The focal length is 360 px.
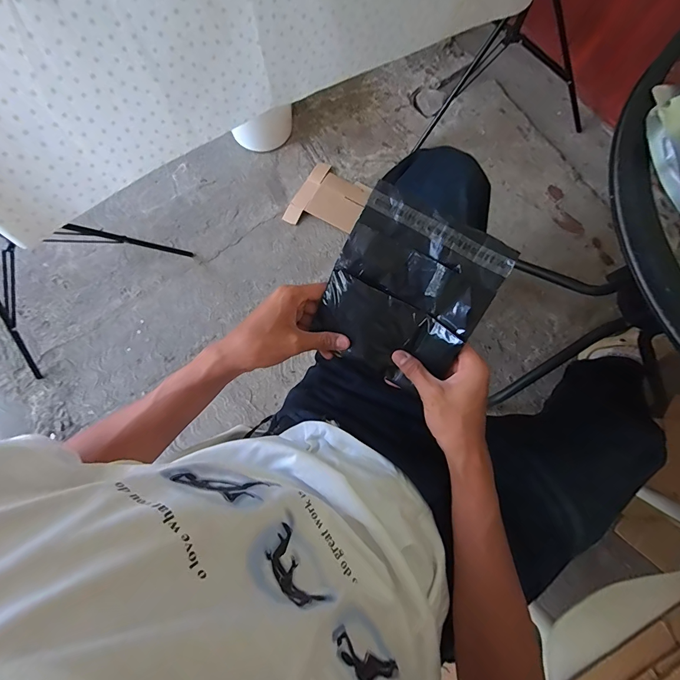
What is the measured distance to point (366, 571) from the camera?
1.049ft

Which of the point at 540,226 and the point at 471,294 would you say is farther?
the point at 540,226

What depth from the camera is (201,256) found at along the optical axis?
1088 millimetres

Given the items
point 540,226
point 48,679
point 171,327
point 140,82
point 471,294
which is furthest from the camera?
point 540,226

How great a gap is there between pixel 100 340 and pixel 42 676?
106.4 cm

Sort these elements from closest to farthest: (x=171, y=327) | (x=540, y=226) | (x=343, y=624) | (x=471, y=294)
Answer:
(x=343, y=624) → (x=471, y=294) → (x=171, y=327) → (x=540, y=226)

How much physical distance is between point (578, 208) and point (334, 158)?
79.6 centimetres

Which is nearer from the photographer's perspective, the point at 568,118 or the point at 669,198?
the point at 669,198

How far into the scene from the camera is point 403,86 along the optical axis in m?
1.265

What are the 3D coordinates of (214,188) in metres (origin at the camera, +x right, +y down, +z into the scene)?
(-0.393, -0.476, 1.144)

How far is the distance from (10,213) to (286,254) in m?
0.653

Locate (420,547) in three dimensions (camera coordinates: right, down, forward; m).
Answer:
(0.084, 0.217, 0.380)

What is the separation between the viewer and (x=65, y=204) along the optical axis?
24.34 inches

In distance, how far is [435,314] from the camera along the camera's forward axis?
15.40 inches

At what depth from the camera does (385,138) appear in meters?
1.206

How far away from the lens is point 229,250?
1101 mm

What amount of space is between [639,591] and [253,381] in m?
0.867

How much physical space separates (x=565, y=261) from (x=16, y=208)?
1.333 meters

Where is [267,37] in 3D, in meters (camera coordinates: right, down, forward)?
(-0.127, -0.529, 0.637)

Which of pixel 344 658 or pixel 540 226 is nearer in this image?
pixel 344 658

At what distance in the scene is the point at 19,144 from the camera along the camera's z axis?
0.526 metres

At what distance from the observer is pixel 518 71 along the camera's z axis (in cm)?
135.3

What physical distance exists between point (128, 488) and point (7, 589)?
3.44 inches
